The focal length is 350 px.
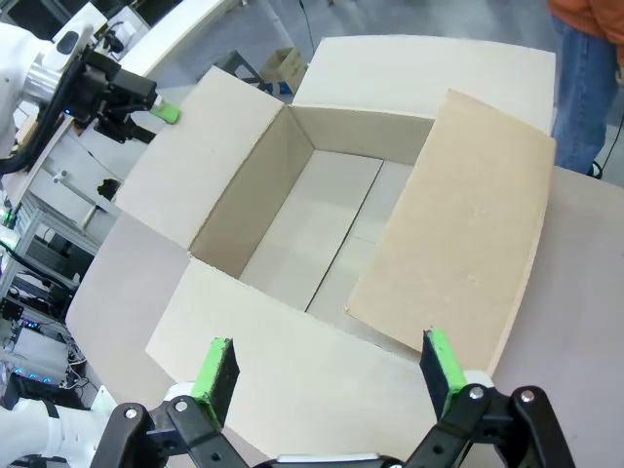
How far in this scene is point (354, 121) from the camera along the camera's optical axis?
43.7 centimetres

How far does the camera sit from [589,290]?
29.4 cm

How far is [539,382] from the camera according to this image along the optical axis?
281 millimetres

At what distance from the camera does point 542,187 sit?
0.854ft

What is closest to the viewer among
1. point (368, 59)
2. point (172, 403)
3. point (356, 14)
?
point (172, 403)

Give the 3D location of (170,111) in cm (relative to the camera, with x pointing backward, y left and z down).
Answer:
(-40.4, 18.3, -17.0)

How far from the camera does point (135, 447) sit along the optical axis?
3.08 inches

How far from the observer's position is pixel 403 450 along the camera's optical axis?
228 mm

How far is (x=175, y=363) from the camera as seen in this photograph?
1.157 ft

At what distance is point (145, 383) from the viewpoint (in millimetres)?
476

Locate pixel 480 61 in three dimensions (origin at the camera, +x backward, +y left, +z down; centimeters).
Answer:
(-33.7, -19.3, -21.0)

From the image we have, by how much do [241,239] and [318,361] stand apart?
23.7 cm

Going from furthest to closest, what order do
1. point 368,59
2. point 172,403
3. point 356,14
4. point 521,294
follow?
point 356,14 → point 368,59 → point 521,294 → point 172,403

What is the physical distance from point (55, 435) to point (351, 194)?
0.67 meters

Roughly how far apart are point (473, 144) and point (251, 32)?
3.04m

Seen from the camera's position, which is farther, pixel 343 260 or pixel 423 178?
pixel 343 260

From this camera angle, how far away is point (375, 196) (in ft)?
1.51

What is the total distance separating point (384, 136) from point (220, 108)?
22.2 cm

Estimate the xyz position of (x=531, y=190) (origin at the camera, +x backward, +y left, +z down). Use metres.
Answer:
(-0.261, -0.189, -0.046)

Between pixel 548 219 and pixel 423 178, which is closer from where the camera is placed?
pixel 423 178

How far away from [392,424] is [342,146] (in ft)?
1.27

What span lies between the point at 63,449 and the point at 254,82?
2095 millimetres
